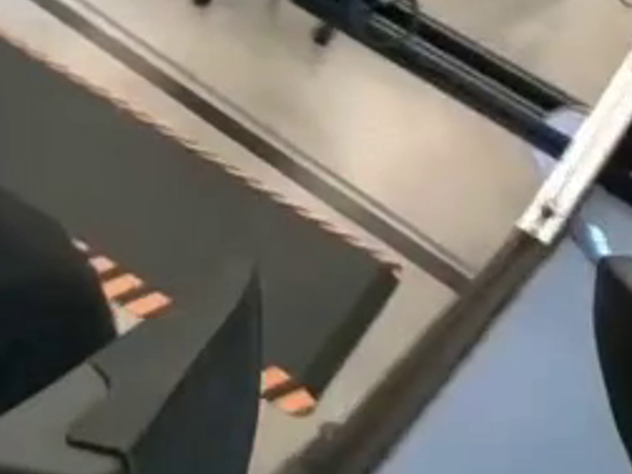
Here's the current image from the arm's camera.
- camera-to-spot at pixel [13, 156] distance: 1.457 m.
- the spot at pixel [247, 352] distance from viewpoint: 0.095 m.
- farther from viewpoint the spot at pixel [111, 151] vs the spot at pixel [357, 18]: The spot at pixel [111, 151].
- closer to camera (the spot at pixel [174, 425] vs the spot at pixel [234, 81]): The spot at pixel [174, 425].
